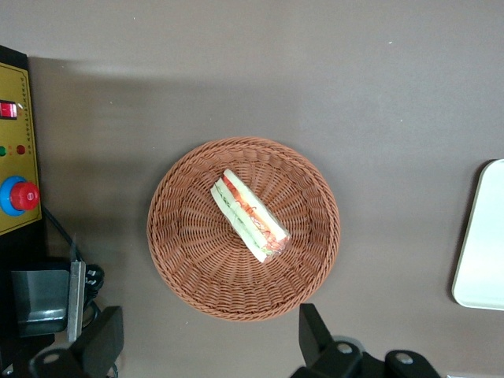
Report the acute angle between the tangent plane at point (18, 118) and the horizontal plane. 85°
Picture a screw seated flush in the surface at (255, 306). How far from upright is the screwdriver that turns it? 55°
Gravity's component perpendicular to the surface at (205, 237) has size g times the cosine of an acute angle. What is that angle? 3°
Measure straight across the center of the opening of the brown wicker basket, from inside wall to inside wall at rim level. 27.3 centimeters
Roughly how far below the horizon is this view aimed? 81°
